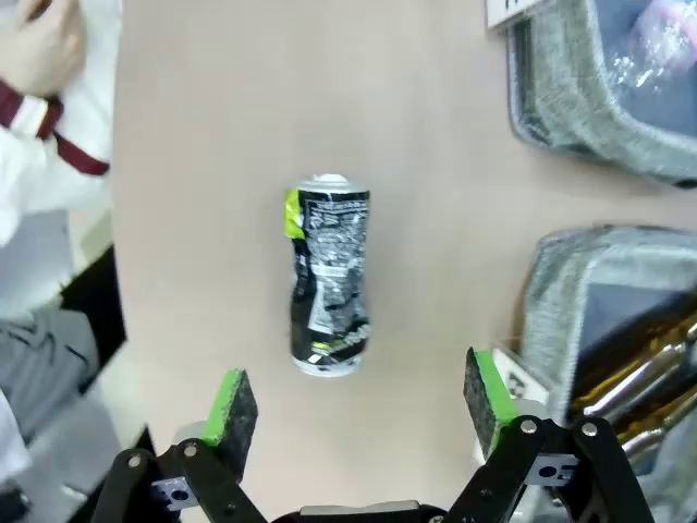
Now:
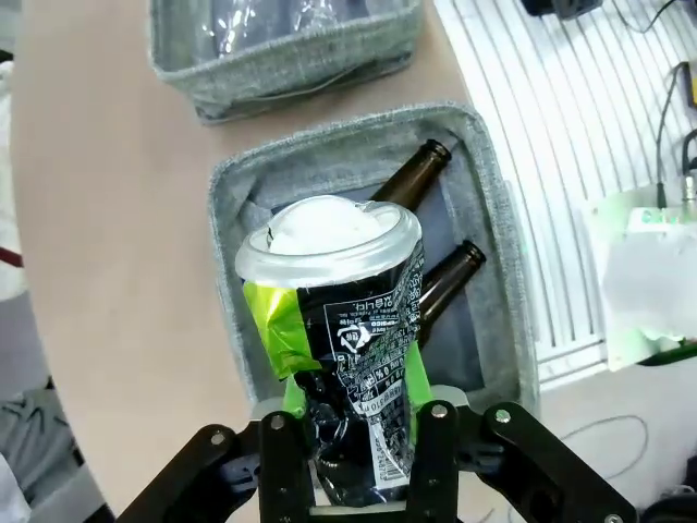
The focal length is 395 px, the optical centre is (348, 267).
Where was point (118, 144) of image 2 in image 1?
[357, 94]
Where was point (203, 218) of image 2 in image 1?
[478, 259]
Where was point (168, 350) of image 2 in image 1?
[360, 398]
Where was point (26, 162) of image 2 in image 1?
[149, 56]
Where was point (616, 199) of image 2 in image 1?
out of view
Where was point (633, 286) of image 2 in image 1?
out of view
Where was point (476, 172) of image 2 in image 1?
out of view
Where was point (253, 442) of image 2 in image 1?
on the gripper
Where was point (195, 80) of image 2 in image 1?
[642, 136]
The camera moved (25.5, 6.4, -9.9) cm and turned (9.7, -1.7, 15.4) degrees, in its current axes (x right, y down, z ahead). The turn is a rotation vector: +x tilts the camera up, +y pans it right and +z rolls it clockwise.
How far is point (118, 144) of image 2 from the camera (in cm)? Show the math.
Match in image 1: (357, 94)
Lens distortion: too large to triangulate
Depth ≈ 38.9 cm
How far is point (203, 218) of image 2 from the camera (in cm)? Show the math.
Match in image 1: (478, 259)
Lens distortion: too large to triangulate
Depth ≈ 38.1 cm
